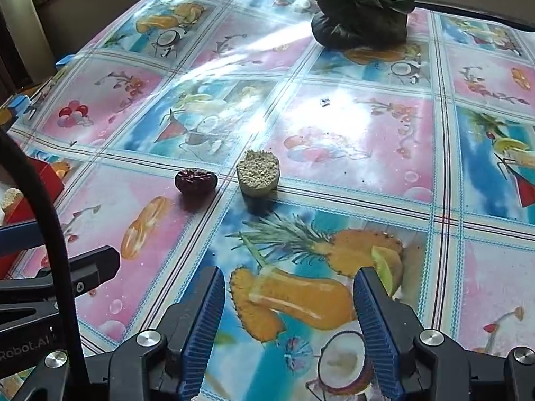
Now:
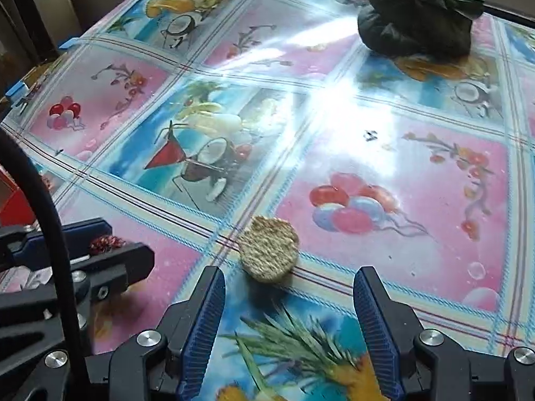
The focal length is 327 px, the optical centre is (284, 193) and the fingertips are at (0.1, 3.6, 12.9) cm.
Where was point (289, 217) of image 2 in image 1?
[270, 157]
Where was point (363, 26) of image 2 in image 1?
[316, 28]
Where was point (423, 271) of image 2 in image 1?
[371, 180]
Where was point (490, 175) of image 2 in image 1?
[419, 119]
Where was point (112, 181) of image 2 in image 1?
[128, 154]
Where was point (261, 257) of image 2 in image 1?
[254, 176]
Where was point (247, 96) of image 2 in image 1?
[229, 86]
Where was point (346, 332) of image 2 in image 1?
[319, 221]
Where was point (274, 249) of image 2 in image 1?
[262, 170]
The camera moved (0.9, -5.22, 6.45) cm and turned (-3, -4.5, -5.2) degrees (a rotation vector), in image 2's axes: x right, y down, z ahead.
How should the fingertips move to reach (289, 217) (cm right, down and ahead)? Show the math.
In image 1: (270, 157)
Lens distortion: small
Corrected for the turn = (270, 157) rotated by (3, 4.5, 5.2) degrees = (300, 140)
Parallax in y = 140 - 217 = -77 px
Pixels from centre = 140 - 193 = -53 px
Depth = (focal length * move down - pixels from centre * move ahead) / parallax = (327 * (-5.22) - (-53) * 6.45) / (-77) = (-1706.94 - (-341.85)) / (-77) = -1365.09 / (-77) = 17.7 cm
Right of the camera = (x - centre x) * depth / focal length = (289 - 284) * 17.7 / 327 = 0.3 cm
Down from the camera = (y - centre y) * depth / focal length = (217 - 193) * 17.7 / 327 = 1.3 cm
From the fingertips = (right, down, depth) - fingertips = (0.3, 1.3, 17.7) - (0.1, 3.6, 12.9) = (0.2, -2.3, 4.8) cm
Would closing now pinch that exact spot? no
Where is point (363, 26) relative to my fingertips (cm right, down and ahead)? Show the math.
In image 1: (316, 28)
Lens distortion: too large to triangulate
Depth ≈ 28.2 cm
Right of the camera ≈ 7.7 cm
Down from the camera ≈ -16.3 cm
From the fingertips = (right, down, depth) - fingertips = (7.7, -16.3, 28.2) - (0.1, 3.6, 12.9) = (7.6, -19.9, 15.3) cm
Would closing now pinch that exact spot? no
